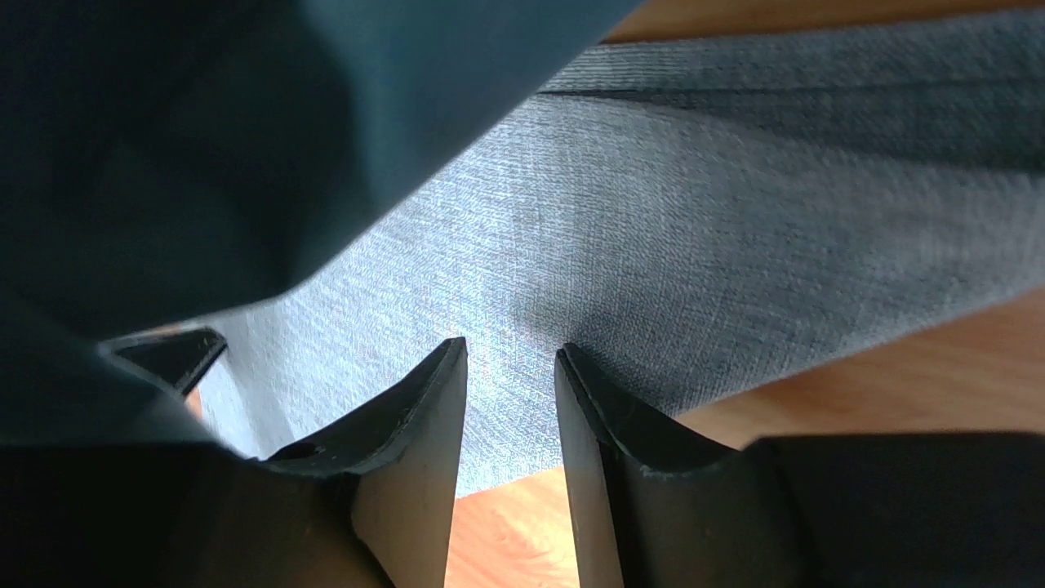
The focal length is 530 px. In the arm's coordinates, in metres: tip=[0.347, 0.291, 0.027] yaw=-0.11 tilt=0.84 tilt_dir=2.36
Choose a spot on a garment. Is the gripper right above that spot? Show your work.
Garment: pixel (749, 201)
Where the gripper would land: (540, 337)
Error right in the image: about 0.054 m
Error up in the image: about 0.049 m
Image right, in the arm's axes = (cos(yaw), sin(yaw)) = (cos(-0.11), sin(-0.11)) = (0.994, -0.110)
Image up, in the arm's axes = (-sin(yaw), cos(yaw)) = (0.110, 0.994)
Move = error right * image right + error up * image up = 0.054 * (0.994, -0.110) + 0.049 * (0.110, 0.994) = (0.059, 0.043) m
Goal = tip + move = (0.347, 0.291) + (0.059, 0.043) = (0.406, 0.334) m
Distance to move = sqrt(0.059^2 + 0.043^2) = 0.073 m
Lined up (within 0.02 m)? 0.073 >= 0.02, so no
